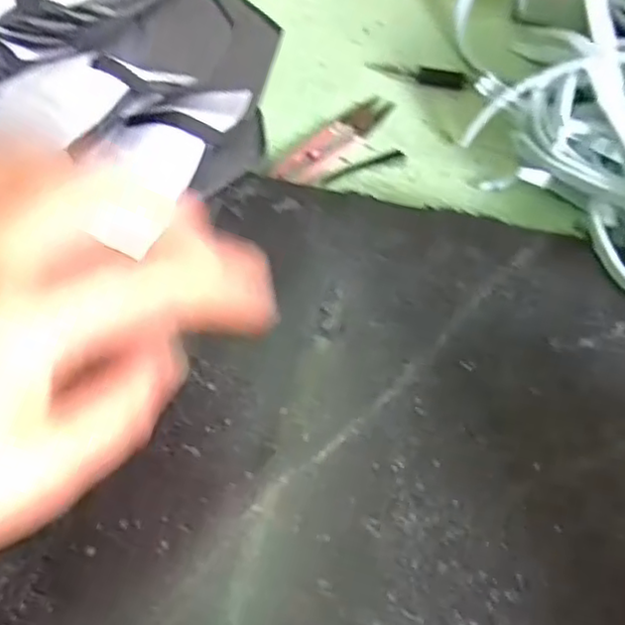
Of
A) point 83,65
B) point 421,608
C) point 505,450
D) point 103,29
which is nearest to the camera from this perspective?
point 421,608

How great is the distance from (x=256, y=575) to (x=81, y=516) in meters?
0.08

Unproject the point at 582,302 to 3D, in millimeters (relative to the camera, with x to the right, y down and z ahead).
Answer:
(131, -5, 321)

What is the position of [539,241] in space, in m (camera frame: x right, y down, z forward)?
(0.115, -0.036, 0.337)

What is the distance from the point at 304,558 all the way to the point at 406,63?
315 mm

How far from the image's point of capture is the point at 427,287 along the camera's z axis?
33.0cm

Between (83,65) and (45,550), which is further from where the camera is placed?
(83,65)

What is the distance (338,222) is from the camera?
1.137 feet

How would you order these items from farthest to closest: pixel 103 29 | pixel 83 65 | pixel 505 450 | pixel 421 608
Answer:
pixel 103 29 → pixel 83 65 → pixel 505 450 → pixel 421 608

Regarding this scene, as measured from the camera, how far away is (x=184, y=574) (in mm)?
275

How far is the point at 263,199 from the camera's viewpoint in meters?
0.35

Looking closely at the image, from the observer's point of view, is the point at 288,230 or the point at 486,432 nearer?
the point at 486,432

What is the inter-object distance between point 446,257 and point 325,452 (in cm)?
11.8

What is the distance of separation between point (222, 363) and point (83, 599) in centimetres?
11.5

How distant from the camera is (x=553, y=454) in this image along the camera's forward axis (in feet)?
0.96

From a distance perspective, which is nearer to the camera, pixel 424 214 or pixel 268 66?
pixel 424 214

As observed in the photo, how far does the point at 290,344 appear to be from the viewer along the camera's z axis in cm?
31.6

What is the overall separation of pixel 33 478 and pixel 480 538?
0.593ft

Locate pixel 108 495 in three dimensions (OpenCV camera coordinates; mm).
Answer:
(-88, 79, 287)

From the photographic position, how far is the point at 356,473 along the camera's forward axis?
0.29 meters

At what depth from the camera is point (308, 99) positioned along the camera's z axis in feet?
1.39

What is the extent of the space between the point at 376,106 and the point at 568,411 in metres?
0.23

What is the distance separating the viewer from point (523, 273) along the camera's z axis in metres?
0.33
